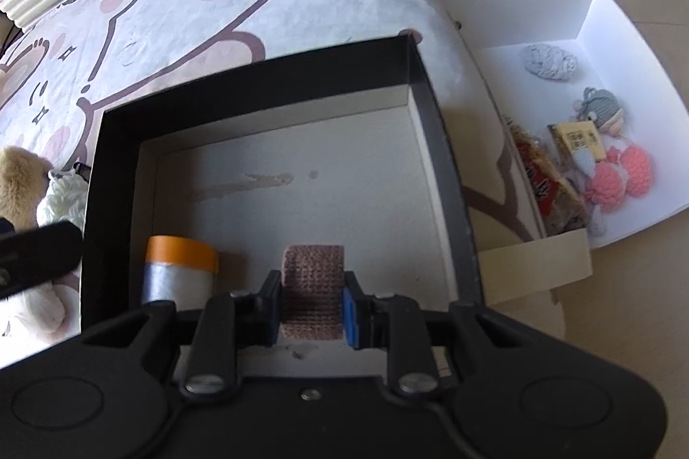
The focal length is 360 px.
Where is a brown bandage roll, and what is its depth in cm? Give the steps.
Position in the image: (313, 270)
Edges: (311, 339), (313, 245)
Span in pixels = sqrt((313 - 311)**2 + (339 - 245)**2) = 94 px
Real span ~ 3.5 cm
Distance from the camera = focal length * real span / span in pixels = 360 * 3.5 / 94 = 13.4 cm
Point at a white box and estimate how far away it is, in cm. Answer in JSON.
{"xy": [503, 17], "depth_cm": 38.9}
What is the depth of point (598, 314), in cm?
26.2
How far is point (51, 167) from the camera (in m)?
0.269
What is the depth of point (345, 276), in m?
0.128
